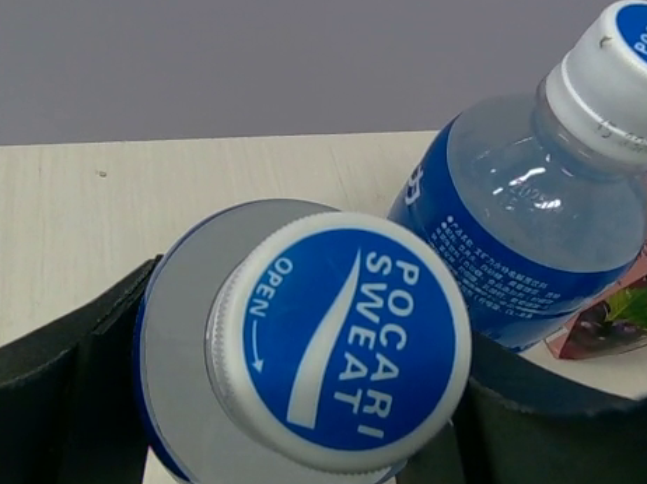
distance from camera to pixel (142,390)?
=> Roughly 0.093 metres from the viewpoint.
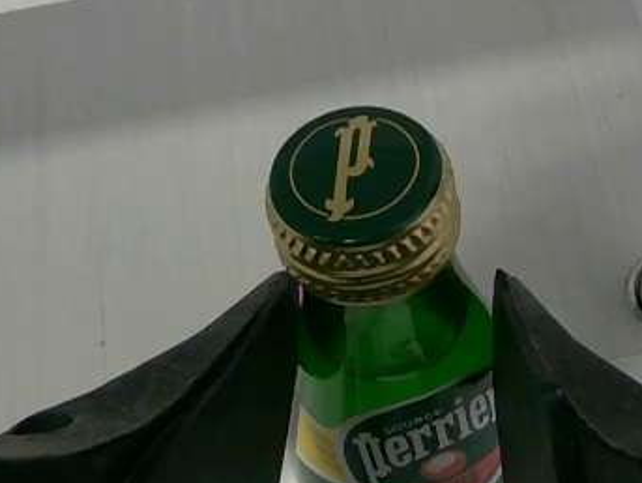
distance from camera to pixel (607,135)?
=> Roughly 0.277 metres from the viewpoint.
